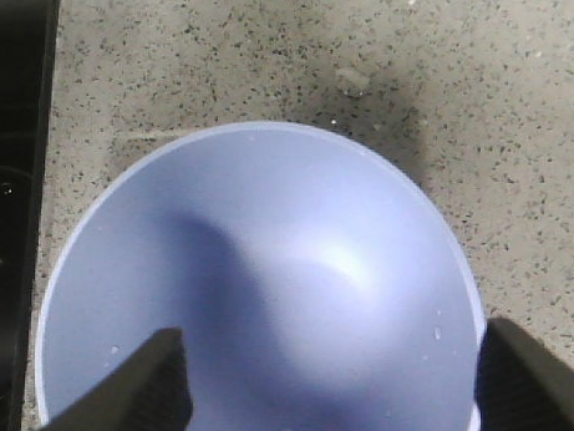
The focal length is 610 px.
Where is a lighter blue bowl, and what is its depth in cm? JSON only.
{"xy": [314, 280], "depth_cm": 26.1}
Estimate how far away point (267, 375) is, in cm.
25.8
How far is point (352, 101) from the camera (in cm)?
28.4
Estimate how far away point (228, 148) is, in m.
0.221
